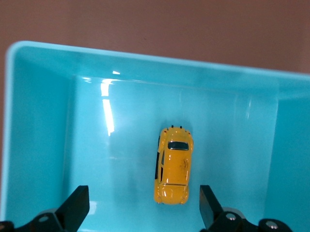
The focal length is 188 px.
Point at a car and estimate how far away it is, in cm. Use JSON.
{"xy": [173, 165], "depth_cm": 21.5}
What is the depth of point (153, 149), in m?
0.252
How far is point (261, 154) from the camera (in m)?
0.265
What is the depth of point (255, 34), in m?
0.253
